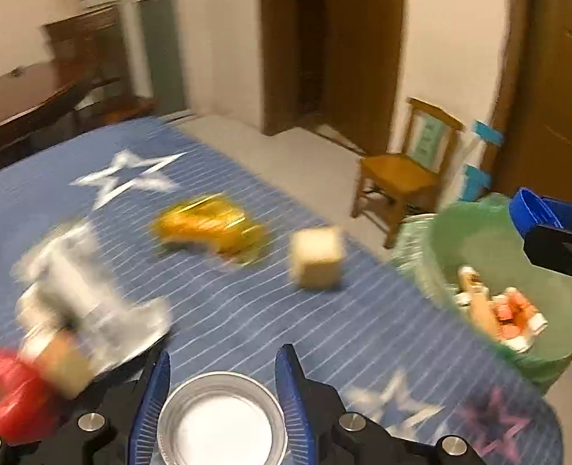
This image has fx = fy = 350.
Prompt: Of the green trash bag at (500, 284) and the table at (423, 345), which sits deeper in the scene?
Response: the green trash bag

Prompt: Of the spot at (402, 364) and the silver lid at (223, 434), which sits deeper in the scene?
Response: the spot at (402, 364)

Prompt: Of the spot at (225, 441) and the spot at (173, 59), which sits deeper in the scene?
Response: the spot at (173, 59)

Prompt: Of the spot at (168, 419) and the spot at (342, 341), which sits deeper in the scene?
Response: the spot at (342, 341)

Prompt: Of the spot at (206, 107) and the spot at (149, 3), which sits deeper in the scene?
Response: the spot at (206, 107)

